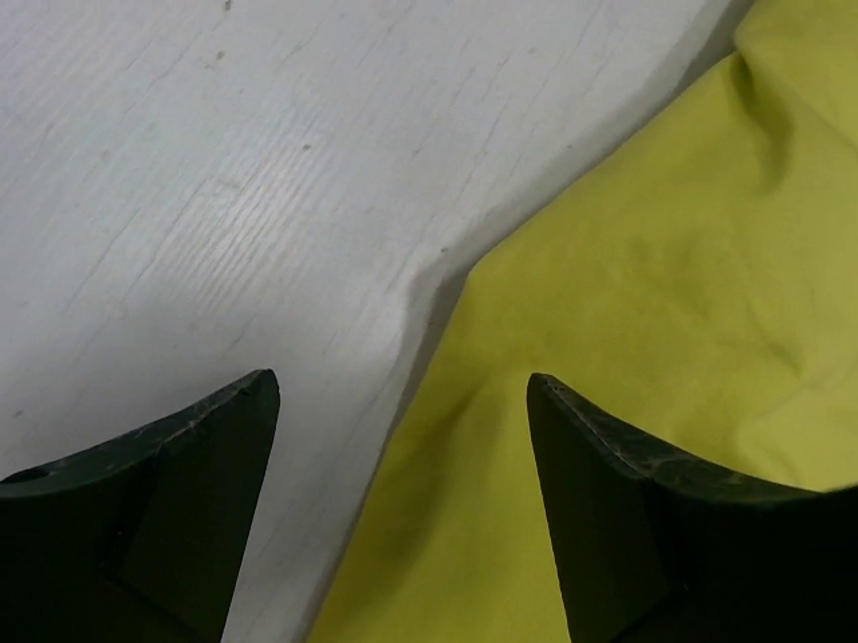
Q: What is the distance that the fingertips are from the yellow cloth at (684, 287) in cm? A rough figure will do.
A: 10 cm
